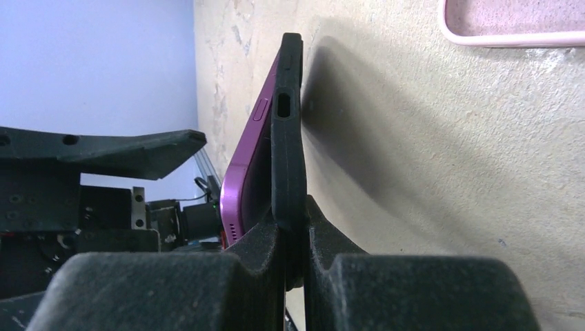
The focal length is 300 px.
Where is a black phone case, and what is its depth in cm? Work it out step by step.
Location: (289, 172)
Edges: (271, 133), (300, 132)
Size in pixels = sqrt((300 - 271)**2 + (133 - 132)**2) = 29 px
Actual size ~ 1.1 cm
Distance from the camera = focal length * actual size / size in pixels = 300 * 1.1 / 29 = 11.4 cm
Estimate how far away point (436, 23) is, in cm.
12.6
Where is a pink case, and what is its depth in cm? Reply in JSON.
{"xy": [488, 23], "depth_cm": 10.6}
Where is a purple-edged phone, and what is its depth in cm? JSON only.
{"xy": [244, 199], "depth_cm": 12.6}
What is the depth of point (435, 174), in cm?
13.6
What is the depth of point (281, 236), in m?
0.095
